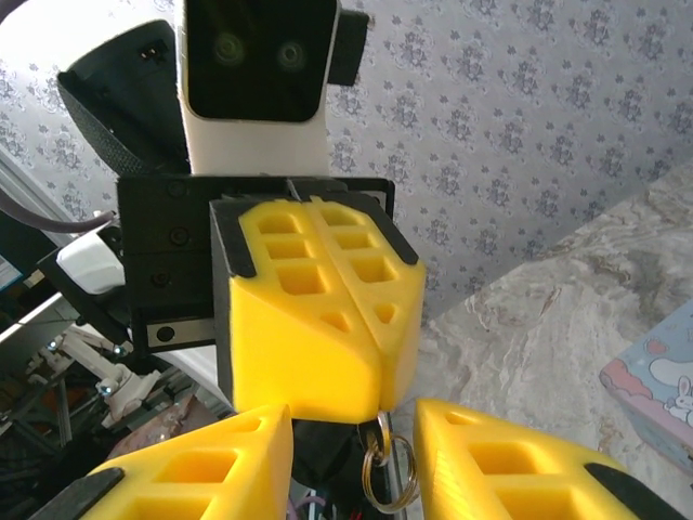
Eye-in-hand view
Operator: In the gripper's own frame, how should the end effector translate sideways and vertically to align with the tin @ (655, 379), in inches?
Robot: 9.0 right, 5.5 down
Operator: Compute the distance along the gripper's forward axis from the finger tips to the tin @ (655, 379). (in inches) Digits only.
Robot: 6.8
